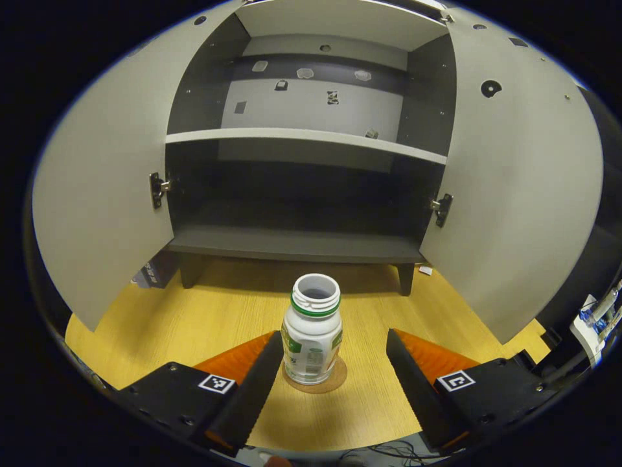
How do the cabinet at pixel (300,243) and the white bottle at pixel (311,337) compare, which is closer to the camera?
white bottle
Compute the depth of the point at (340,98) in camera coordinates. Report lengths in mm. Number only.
443
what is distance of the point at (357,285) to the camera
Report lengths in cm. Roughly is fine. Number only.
41
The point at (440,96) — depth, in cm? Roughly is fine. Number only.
27
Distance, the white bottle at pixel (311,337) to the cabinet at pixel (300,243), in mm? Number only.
209
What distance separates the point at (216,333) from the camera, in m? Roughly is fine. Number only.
0.27
